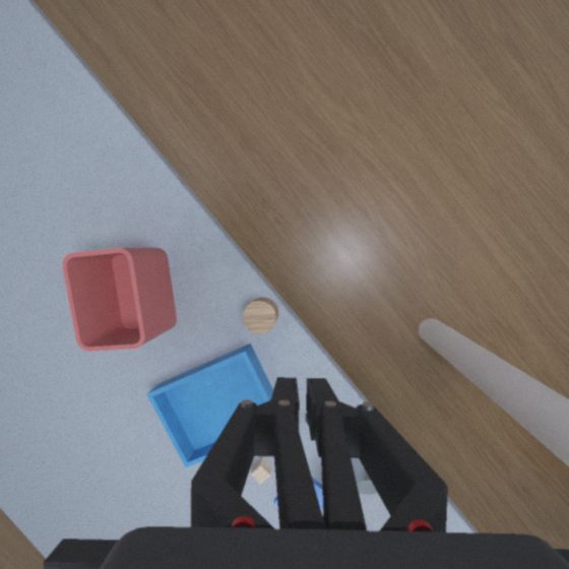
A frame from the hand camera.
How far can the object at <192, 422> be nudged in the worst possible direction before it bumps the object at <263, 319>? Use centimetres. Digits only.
2.8
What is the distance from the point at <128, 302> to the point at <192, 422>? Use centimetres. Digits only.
20.8
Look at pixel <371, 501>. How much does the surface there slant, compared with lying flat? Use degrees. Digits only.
82
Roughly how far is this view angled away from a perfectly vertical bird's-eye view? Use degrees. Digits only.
10
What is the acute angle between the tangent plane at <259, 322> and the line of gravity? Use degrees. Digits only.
90
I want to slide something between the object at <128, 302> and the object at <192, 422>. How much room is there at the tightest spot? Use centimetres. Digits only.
6.9
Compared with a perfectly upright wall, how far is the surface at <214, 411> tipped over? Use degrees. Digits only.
90
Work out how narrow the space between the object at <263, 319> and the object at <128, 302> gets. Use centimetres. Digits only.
10.9
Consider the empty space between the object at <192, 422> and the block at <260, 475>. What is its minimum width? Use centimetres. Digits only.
4.4
